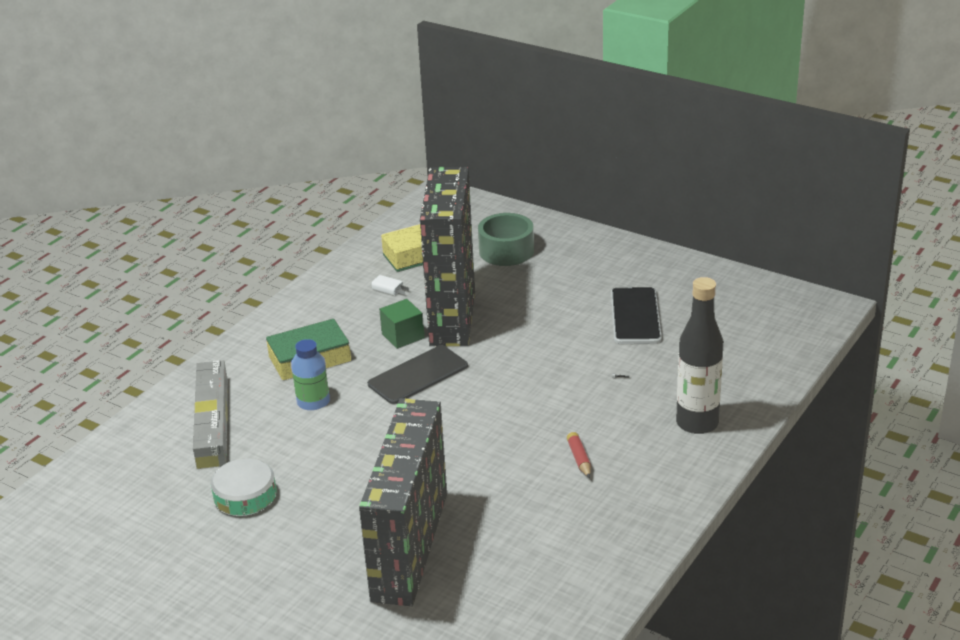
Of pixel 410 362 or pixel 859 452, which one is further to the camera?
pixel 859 452

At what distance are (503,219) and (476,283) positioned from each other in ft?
0.484

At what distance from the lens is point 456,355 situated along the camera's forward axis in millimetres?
2233

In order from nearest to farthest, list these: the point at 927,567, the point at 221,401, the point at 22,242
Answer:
1. the point at 221,401
2. the point at 927,567
3. the point at 22,242

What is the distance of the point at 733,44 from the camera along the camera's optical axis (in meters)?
3.561

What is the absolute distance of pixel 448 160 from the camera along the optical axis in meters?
2.676

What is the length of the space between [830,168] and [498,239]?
21.35 inches

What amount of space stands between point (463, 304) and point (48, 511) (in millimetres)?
663

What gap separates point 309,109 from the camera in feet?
14.806

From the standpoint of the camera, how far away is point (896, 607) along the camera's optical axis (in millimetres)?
3040

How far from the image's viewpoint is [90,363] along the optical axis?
387.8 centimetres

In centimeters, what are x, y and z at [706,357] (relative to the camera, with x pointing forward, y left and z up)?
(199.3, -30.5, -5.0)

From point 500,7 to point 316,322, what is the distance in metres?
2.325

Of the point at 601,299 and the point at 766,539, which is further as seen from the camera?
the point at 766,539

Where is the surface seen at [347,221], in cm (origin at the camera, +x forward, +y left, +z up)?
(443.1, 39.6, 29.5)

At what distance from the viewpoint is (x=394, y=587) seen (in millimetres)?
1800

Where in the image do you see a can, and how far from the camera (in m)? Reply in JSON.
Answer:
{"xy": [243, 487], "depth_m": 1.959}

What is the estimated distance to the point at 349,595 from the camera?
1835 mm

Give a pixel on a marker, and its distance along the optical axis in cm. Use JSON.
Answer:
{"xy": [579, 453], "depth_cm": 201.6}
